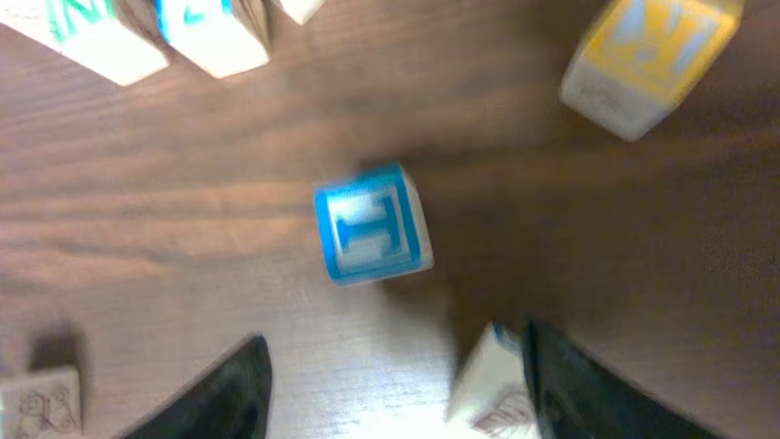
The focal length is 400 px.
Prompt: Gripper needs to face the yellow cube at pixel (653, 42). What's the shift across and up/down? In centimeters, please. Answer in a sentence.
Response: Move 7.6 centimetres to the right and 7.0 centimetres up to align with the yellow cube at pixel (653, 42).

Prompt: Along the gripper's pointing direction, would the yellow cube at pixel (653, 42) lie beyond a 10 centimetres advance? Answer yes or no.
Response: no

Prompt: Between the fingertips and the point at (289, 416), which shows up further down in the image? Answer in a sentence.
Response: The point at (289, 416) is further down in the image.

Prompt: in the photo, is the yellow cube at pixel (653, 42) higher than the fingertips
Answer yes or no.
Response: Yes.

